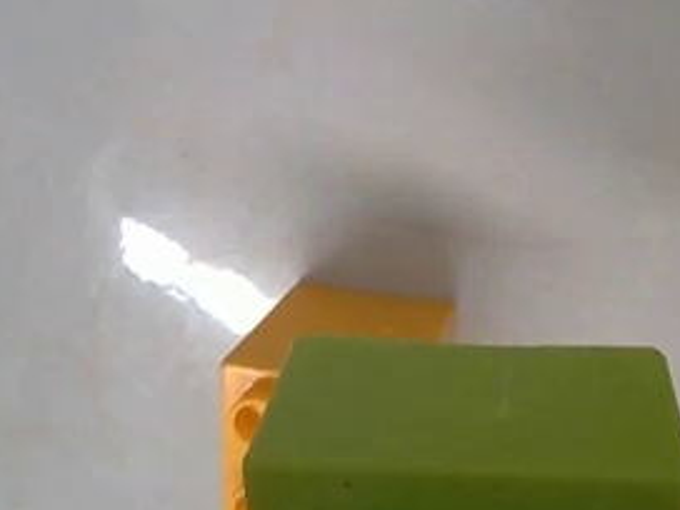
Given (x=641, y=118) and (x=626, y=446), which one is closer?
(x=626, y=446)

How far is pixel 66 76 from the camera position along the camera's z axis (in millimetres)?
193

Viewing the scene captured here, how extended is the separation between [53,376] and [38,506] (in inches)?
1.34

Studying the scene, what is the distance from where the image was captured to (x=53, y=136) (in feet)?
0.649

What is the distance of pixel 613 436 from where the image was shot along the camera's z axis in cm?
6.9

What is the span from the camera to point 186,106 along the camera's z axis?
7.39 inches

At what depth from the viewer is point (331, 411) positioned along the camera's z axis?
0.075 meters

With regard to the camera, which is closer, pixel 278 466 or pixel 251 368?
pixel 278 466

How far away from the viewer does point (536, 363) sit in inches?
3.13

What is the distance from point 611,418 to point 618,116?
0.104 meters

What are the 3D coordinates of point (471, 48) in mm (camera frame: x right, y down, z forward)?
(23, -36, 169)

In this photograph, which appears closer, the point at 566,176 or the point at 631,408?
the point at 631,408

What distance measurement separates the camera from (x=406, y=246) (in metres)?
0.184

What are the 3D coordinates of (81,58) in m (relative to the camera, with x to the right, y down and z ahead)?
(-0.048, -0.037, 0.191)

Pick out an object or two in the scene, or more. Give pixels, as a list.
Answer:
- orange brick [261, 398]

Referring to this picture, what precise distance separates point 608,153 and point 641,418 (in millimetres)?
104

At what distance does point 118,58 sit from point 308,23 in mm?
38

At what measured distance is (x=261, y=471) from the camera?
0.228 ft
